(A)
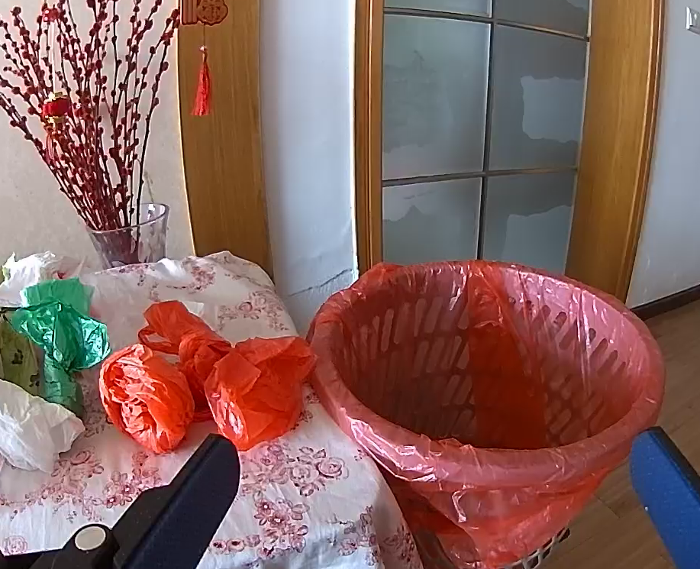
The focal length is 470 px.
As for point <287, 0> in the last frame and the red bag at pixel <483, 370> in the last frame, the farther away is point <287, 0> in the last frame.
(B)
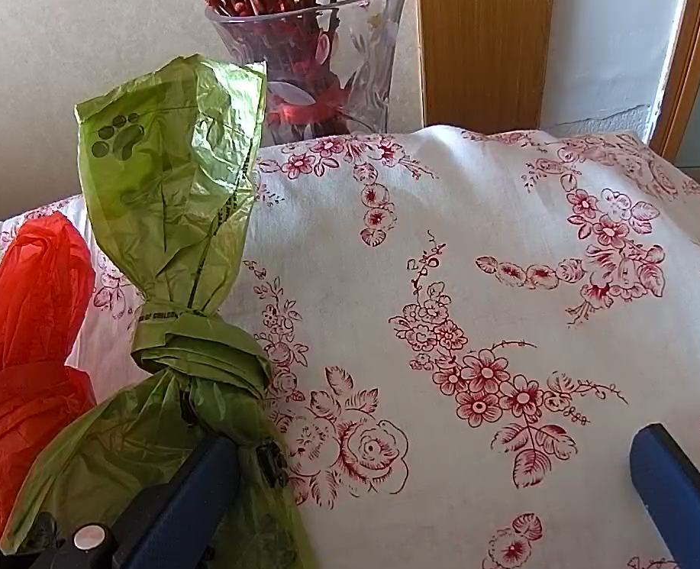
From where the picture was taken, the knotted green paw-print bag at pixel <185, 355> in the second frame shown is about 0.111 m away.
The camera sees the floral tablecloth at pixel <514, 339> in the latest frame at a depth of 0.124 m.
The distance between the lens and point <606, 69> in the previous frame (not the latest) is 1.328 m.
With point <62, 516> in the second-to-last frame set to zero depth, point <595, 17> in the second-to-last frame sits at 1.085 m.
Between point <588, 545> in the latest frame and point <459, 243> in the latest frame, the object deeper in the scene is point <459, 243> in the latest frame.
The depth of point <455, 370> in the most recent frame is 0.123 m.
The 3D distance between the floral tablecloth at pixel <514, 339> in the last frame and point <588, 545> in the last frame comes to 0.060 m.
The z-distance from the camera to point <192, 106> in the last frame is 0.122 m.
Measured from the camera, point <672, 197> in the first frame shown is 1.441 m away.
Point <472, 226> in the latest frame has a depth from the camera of 0.143 m.
